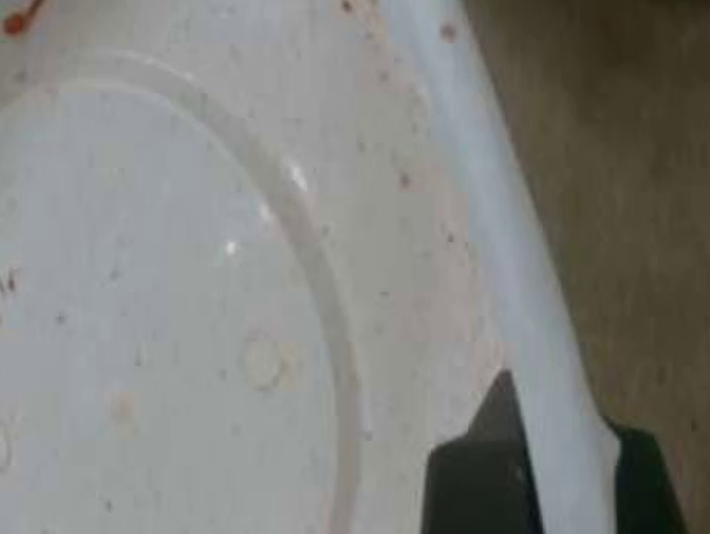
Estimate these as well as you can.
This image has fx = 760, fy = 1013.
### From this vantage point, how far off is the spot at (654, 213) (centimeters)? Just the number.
68.1

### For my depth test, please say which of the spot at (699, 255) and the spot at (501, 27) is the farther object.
spot at (501, 27)

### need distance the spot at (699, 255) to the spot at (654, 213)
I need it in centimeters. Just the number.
5.1

